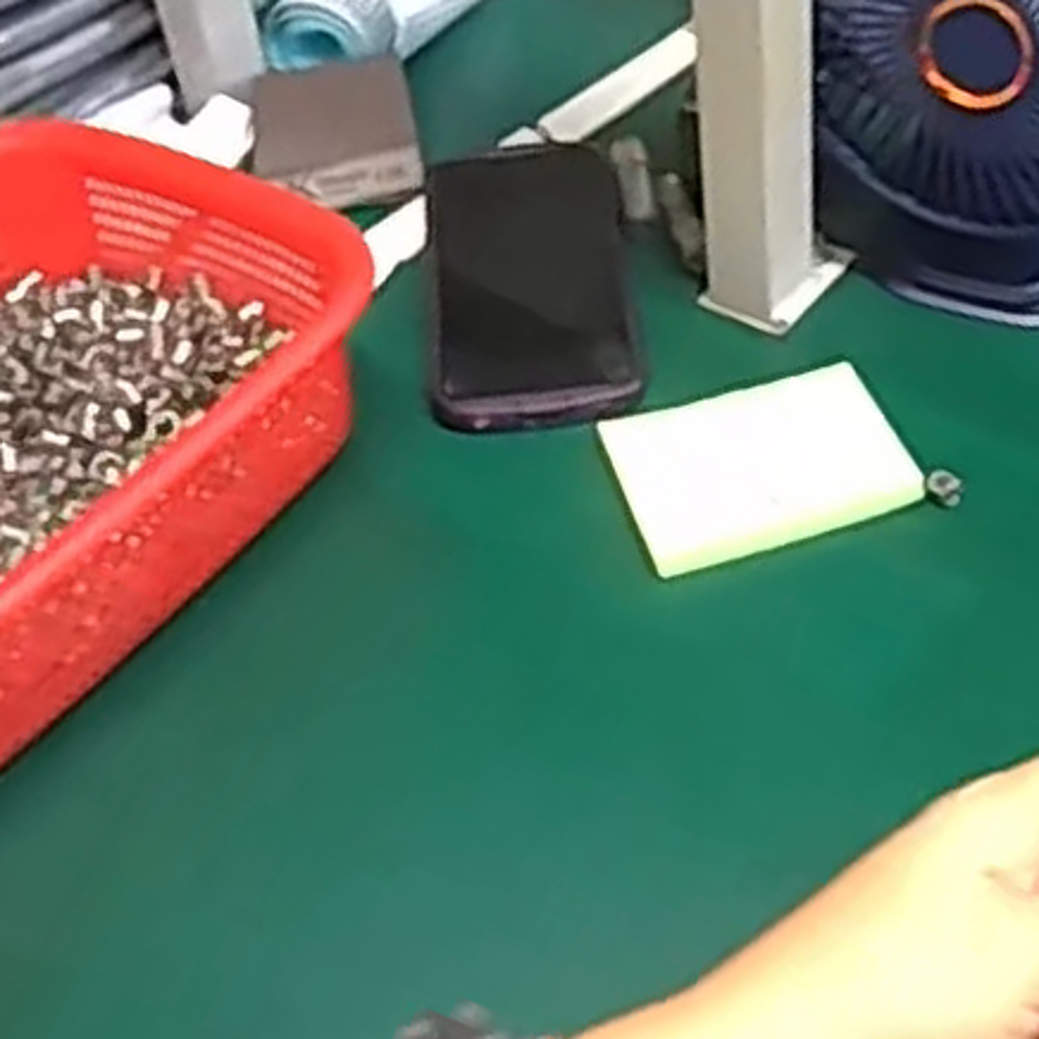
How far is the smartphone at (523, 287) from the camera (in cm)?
61.6
